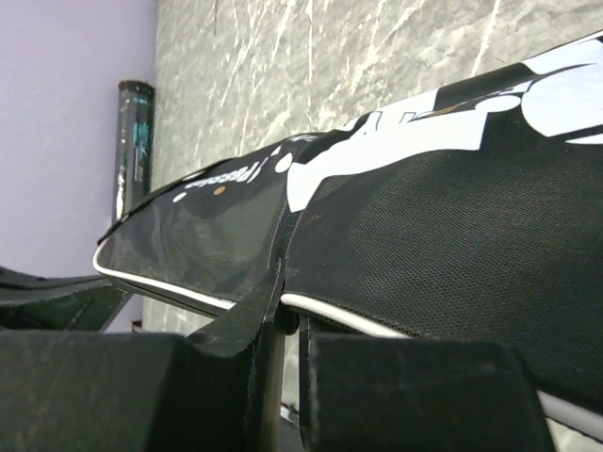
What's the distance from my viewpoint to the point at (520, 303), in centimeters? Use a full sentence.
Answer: The point at (520, 303) appears at a camera distance of 7.2 cm.
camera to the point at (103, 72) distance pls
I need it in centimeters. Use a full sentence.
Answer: From where the picture was taken, the point at (103, 72) is about 75.6 cm away.
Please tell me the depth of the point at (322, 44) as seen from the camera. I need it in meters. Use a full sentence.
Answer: From where the picture was taken, the point at (322, 44) is about 0.370 m away.
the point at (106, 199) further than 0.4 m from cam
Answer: yep
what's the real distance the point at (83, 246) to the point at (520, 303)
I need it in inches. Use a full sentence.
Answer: As the crow flies, the point at (83, 246) to the point at (520, 303) is 31.7 in.
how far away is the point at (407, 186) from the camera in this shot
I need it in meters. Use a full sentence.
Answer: The point at (407, 186) sits 0.107 m from the camera.
